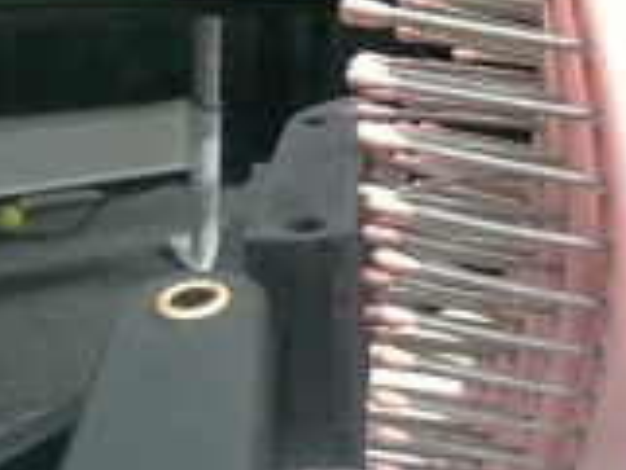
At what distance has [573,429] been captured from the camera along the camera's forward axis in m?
0.08

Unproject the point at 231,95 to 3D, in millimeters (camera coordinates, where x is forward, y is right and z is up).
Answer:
(2222, -200, 360)

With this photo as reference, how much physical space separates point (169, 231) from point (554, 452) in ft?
6.66

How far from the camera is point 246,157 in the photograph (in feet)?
7.66

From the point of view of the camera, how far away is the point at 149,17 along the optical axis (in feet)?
3.54

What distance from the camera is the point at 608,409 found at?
0.08m

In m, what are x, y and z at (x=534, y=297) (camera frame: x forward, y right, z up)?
(0.083, 0.023, -0.006)

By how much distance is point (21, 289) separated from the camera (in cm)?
182.5

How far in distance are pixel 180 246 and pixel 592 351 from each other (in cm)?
192.1

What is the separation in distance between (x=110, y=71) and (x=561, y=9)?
6.384 ft

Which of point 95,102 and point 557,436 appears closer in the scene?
point 557,436

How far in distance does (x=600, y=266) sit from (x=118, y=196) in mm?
2213

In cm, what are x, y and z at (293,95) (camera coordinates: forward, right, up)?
(229.8, -4.4, 37.6)

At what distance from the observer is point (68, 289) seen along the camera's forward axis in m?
1.84

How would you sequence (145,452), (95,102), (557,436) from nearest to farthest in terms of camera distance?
(145,452) < (557,436) < (95,102)

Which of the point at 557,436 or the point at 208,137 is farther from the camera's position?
the point at 208,137

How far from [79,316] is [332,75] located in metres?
0.96

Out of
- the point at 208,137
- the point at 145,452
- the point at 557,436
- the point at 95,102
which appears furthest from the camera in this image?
the point at 95,102

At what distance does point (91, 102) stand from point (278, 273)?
1947mm

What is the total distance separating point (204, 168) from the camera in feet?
5.84

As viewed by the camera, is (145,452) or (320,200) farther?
(320,200)

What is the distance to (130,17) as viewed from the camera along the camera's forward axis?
1068 mm

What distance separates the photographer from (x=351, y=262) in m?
0.08
